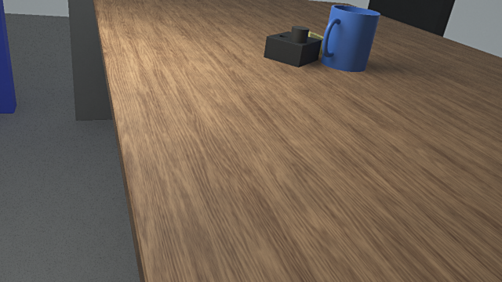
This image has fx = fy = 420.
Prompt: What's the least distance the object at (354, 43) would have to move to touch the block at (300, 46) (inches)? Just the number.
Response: 0.2

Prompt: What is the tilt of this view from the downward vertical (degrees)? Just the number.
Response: 64

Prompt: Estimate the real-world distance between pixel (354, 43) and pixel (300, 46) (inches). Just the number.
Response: 4.2

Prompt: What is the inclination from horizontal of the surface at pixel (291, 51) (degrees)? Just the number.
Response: 90

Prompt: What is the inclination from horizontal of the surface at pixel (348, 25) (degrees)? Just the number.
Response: 90

